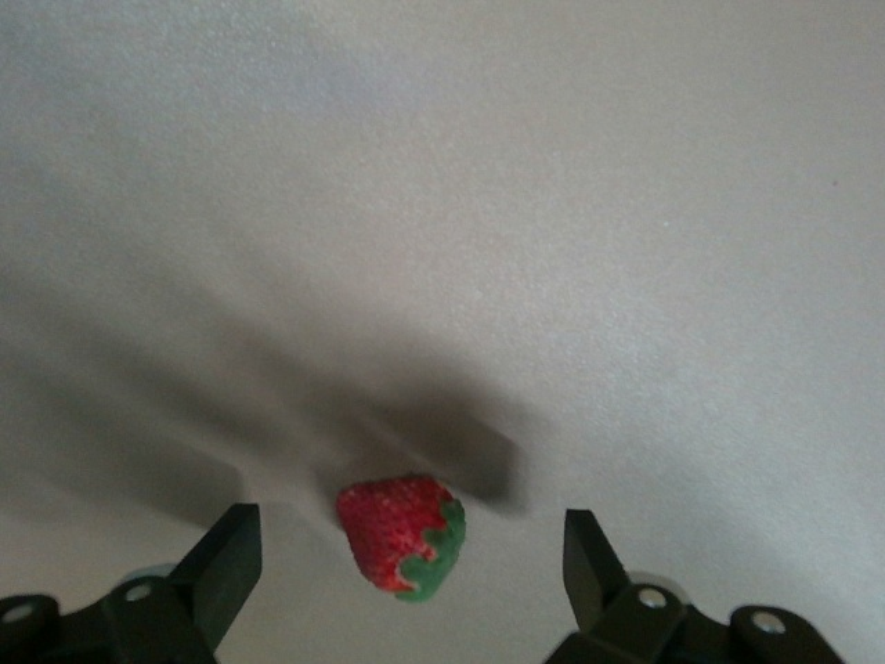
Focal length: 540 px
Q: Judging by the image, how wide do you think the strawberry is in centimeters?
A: 2.9
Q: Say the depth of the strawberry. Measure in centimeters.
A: 13.0
